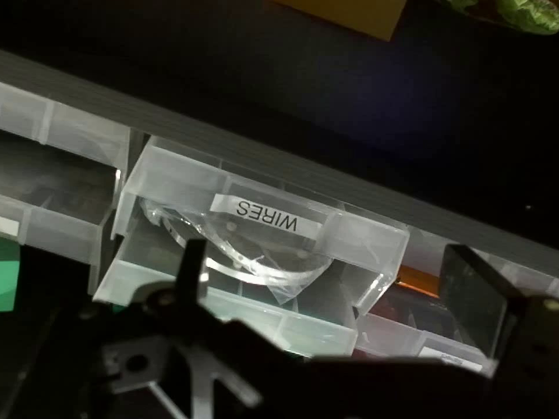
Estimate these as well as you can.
[request] How big is the depth gap between the spot at pixel (16, 350) and the spot at pixel (263, 225)?
[reply] About 3.8 inches.
[request] Distance of the spot at pixel (277, 258) from the lens?
[reply] About 15.2 inches.
[request] What distance separates the spot at pixel (468, 121) from the camera?
[reply] About 28.5 inches.
[request] Can you tell how far the spot at pixel (142, 279) is from the camera?
[reply] About 16.0 inches.
[request] I need to know: is the spot at pixel (380, 290) nearer the camera than the spot at pixel (103, 329) is? Return a boolean.
[reply] False
